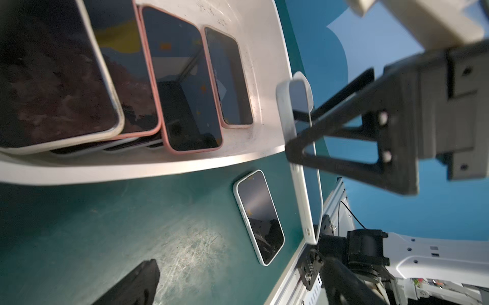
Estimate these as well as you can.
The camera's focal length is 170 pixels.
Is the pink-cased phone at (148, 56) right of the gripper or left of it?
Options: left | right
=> left
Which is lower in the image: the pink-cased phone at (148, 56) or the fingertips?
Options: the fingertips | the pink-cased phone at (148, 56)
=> the fingertips
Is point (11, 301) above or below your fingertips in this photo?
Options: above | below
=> below
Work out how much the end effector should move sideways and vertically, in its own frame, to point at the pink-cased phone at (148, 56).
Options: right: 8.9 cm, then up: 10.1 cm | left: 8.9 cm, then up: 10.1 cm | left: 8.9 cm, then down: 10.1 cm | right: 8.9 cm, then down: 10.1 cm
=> left: 8.9 cm, then up: 10.1 cm
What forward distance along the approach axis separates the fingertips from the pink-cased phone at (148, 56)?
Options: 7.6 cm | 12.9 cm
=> 12.9 cm
